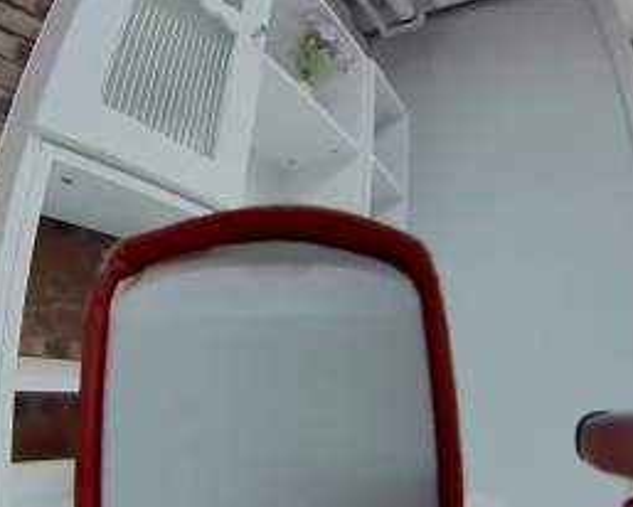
Q: How much distance separates the camera from point x=227, y=146, in m? Return JSON.
A: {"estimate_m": 0.55}
Q: How much distance separates the camera from point x=97, y=57, in m? Return JSON.
A: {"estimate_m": 0.38}
Q: How much distance separates the camera from point x=506, y=313, in m? Return JSON.
A: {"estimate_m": 1.21}
Q: How much distance separates the camera from point x=447, y=119, in m? Return JSON.
A: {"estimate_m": 1.57}
Q: How much distance separates the camera from point x=513, y=57, in m? Return JSON.
A: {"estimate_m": 1.51}
Q: How much distance separates the camera from point x=424, y=30, in m? Return JSON.
A: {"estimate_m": 1.78}
